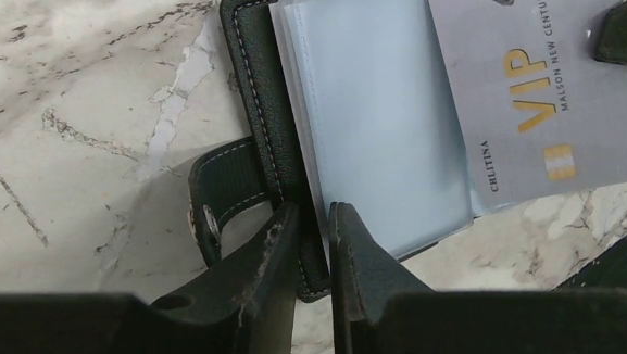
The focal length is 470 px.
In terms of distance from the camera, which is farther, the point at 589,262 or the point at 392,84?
the point at 589,262

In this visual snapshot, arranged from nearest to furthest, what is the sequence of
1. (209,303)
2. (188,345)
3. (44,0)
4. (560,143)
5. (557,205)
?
(188,345), (209,303), (44,0), (560,143), (557,205)

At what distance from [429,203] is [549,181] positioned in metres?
0.04

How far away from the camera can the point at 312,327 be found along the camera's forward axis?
17.1 centimetres

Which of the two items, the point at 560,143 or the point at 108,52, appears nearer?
the point at 108,52

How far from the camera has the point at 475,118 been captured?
15.2 centimetres

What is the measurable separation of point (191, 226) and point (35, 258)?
1.58 inches

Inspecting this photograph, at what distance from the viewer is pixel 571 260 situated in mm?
231

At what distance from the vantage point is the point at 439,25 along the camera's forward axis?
147 millimetres

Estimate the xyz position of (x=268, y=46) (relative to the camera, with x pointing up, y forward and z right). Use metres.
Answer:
(0.038, 0.134, -0.013)

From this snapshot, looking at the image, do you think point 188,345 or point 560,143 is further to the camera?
point 560,143

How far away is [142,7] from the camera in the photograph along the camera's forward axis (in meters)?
0.12

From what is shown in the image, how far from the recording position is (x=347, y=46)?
0.14 metres

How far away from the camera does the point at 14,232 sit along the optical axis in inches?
4.90

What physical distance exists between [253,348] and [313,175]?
83 mm

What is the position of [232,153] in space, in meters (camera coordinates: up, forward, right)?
(0.007, 0.141, -0.024)

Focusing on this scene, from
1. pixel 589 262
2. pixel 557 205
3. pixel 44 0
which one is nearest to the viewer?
pixel 44 0

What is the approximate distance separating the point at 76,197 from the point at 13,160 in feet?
0.06

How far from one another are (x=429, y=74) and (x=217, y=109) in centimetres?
7.0

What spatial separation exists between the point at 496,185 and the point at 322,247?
0.204 ft

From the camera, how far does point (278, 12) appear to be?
5.05 inches

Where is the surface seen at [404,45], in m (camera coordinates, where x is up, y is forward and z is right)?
(0.042, 0.147, 0.029)

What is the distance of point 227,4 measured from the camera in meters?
0.13
